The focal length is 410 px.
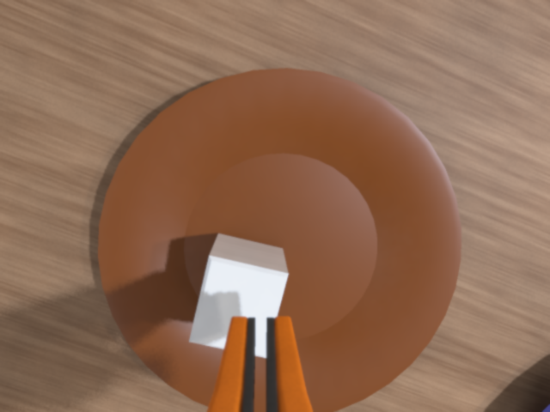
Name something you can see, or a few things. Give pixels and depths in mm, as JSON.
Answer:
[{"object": "plate", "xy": [300, 198], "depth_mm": 187}, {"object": "block", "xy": [239, 290], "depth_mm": 153}]

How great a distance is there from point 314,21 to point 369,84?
0.04 m

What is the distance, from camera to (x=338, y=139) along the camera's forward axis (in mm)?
178

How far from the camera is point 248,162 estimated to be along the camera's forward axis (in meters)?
0.18

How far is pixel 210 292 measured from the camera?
0.502 feet

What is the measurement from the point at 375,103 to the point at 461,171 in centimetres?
5.7

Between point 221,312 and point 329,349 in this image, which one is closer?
point 221,312

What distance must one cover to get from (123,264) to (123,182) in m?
0.04

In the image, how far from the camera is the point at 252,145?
180 mm

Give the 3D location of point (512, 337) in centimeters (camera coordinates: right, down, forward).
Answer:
(12.1, 6.7, 20.8)

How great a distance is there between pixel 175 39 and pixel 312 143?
0.07m

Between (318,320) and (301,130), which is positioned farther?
(318,320)

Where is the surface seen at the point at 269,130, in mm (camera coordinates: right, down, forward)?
(-2, -33, 177)

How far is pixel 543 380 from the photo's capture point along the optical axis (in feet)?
0.70

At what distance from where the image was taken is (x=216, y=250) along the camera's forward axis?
6.32 inches

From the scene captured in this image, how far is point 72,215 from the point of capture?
189mm

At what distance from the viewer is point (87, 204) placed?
18.8 cm

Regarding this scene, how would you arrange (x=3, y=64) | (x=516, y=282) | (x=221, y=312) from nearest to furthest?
1. (x=221, y=312)
2. (x=3, y=64)
3. (x=516, y=282)
